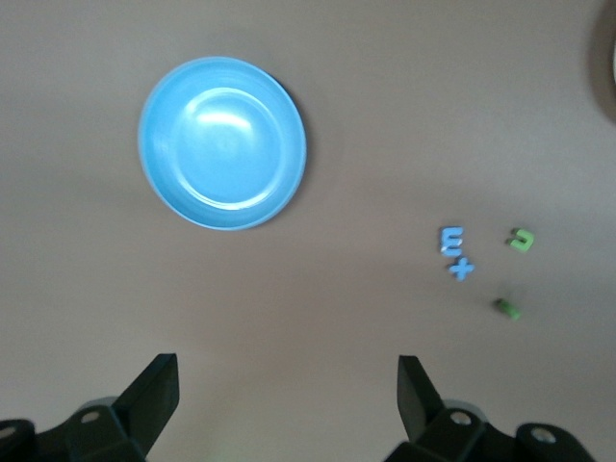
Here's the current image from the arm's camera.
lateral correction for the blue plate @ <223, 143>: left
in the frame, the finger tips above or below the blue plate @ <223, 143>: below
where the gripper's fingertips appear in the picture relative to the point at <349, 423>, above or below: above
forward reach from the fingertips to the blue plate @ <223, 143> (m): 0.304
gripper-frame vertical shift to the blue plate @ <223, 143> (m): up by 0.147
